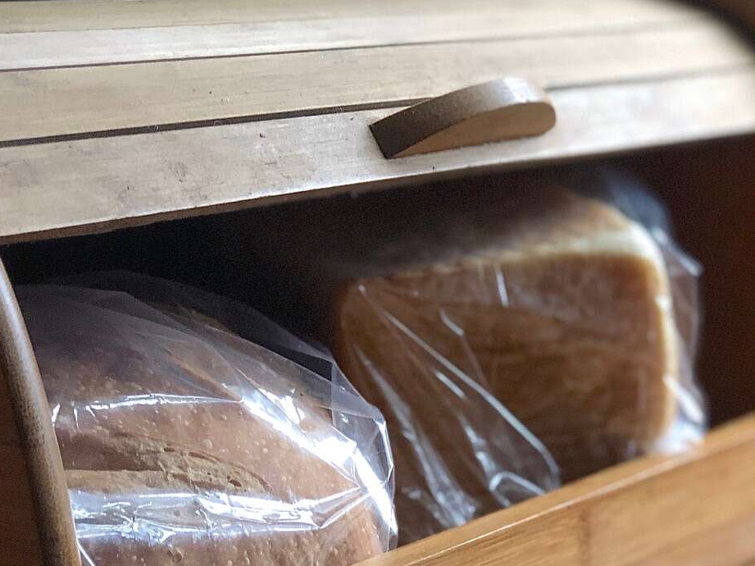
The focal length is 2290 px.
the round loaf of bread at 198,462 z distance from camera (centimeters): 76
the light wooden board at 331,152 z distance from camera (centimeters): 78
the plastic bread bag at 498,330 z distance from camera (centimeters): 89
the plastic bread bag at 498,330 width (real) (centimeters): 14
